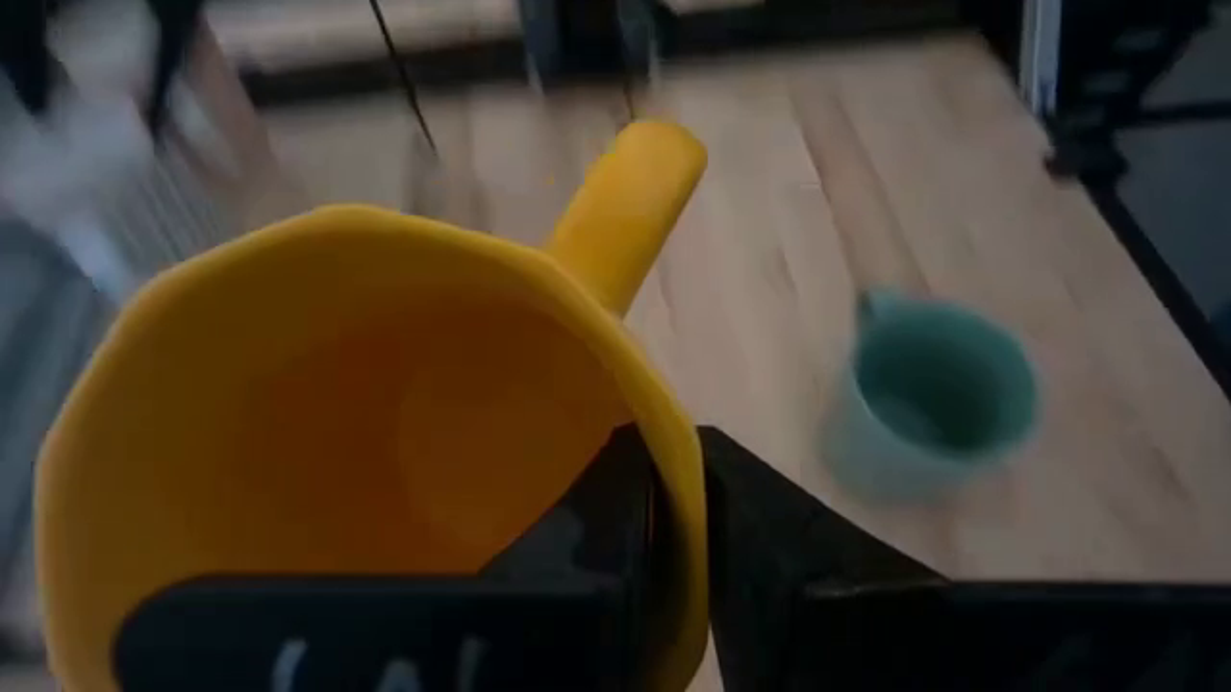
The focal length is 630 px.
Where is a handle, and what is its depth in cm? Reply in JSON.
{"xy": [635, 193], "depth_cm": 9.2}
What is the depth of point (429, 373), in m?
0.129
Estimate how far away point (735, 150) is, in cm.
52.2
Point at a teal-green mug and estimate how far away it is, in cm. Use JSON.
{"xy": [929, 421], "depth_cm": 36.7}
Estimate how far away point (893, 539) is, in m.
0.359
